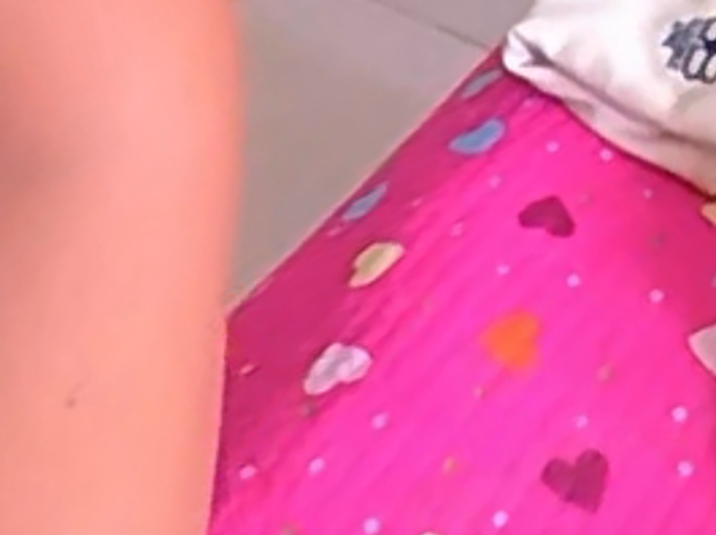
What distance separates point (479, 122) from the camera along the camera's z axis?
0.827m

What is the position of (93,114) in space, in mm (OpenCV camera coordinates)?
(-44, -26, 256)

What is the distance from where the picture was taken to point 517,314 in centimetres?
72.1

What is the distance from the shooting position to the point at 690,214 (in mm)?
792

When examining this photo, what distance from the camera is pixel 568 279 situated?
0.755m

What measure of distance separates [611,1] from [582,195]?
0.383ft

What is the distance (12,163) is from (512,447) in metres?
0.445

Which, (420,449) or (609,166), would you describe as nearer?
(420,449)

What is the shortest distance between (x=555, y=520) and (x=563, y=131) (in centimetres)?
25.4

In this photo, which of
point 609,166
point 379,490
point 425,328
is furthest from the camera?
point 609,166

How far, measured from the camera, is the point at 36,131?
0.254 m

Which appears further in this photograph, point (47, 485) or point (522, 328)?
point (522, 328)

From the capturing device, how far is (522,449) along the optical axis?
67.0 centimetres

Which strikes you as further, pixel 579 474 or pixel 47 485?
pixel 579 474

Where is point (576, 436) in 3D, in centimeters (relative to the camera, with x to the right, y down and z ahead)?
(9.8, 7.6, 67.6)

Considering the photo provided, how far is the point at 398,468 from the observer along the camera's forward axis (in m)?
0.653

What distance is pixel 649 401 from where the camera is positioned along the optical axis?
70.4 cm

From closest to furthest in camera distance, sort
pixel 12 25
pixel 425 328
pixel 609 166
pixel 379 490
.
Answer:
pixel 12 25 < pixel 379 490 < pixel 425 328 < pixel 609 166

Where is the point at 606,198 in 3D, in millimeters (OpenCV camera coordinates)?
(131, -36, 791)

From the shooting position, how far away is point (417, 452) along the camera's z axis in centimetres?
65.8

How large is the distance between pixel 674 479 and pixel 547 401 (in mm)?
67

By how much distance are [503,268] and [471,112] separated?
128 mm

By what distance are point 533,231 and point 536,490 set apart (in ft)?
0.538
